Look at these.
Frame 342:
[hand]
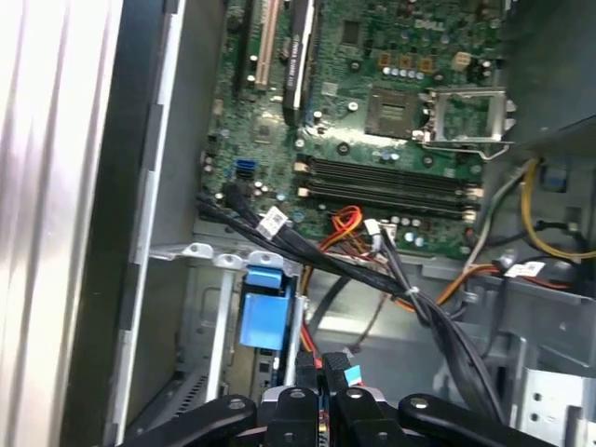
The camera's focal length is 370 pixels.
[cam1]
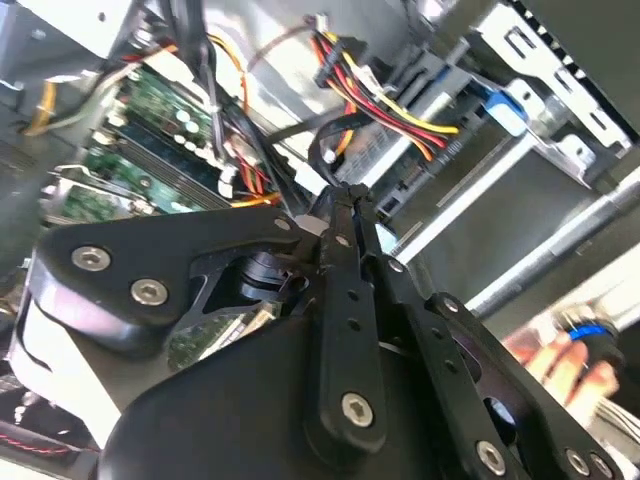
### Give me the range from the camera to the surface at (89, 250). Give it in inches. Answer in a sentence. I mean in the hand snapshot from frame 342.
It's 6.7 inches away.

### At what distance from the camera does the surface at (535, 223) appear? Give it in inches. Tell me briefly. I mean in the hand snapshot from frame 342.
Approximately 13.2 inches.

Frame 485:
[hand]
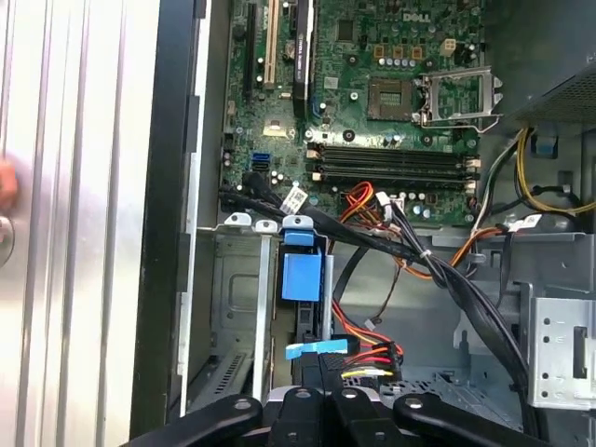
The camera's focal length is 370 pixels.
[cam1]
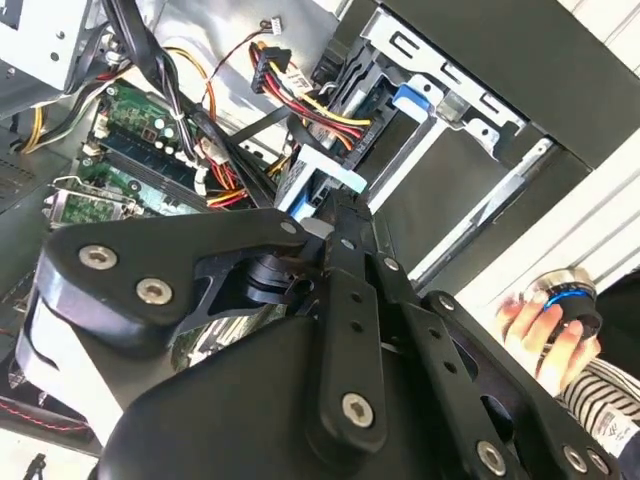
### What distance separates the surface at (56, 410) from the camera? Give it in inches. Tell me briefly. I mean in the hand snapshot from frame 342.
13.6 inches.

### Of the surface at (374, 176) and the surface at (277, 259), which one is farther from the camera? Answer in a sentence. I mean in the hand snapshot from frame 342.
The surface at (374, 176) lies farther out.

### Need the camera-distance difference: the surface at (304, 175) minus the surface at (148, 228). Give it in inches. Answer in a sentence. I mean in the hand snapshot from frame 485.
It's 6.2 inches deeper.

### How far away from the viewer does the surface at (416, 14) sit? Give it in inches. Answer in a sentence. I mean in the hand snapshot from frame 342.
It's 13.0 inches away.

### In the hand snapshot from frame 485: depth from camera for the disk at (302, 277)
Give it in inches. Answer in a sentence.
The depth is 8.3 inches.

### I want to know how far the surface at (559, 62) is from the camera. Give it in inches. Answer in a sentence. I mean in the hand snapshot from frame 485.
The camera is 10.1 inches from the surface at (559, 62).

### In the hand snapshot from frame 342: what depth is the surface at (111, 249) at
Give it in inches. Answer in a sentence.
The surface at (111, 249) sits about 6.7 inches away.

